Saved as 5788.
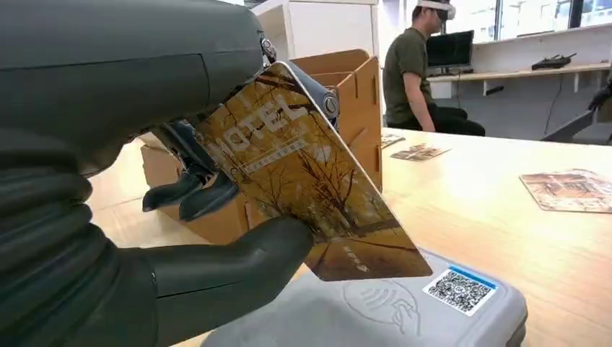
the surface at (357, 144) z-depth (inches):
10.8
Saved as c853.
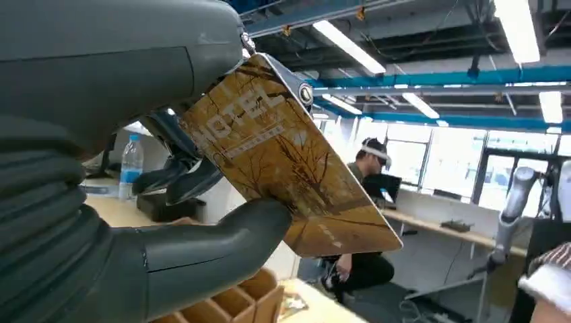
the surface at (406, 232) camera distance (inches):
99.2
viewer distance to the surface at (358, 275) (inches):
70.1
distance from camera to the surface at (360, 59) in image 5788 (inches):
10.8
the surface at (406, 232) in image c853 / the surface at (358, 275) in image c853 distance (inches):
37.5
